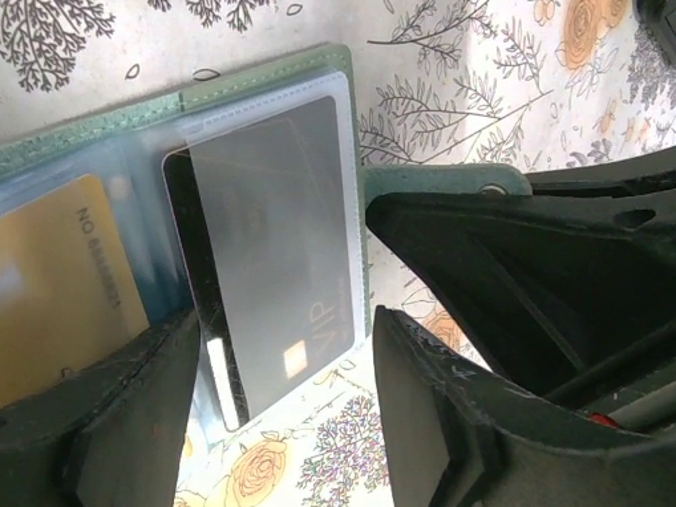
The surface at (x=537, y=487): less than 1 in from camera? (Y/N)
N.
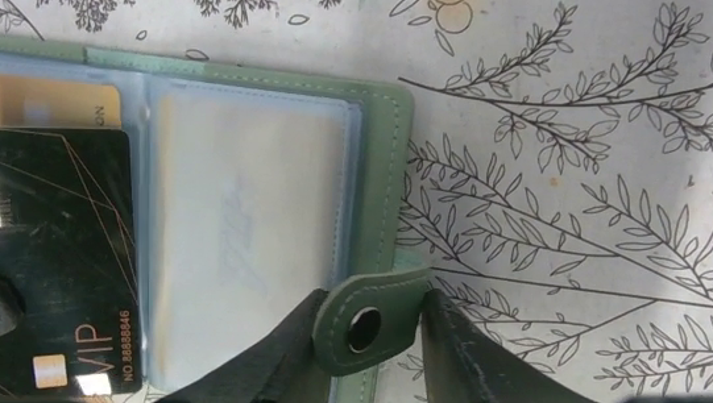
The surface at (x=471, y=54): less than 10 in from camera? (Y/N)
Y.
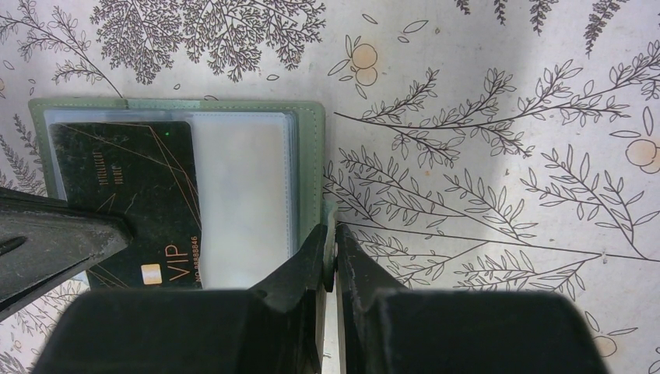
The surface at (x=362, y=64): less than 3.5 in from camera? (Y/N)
N.
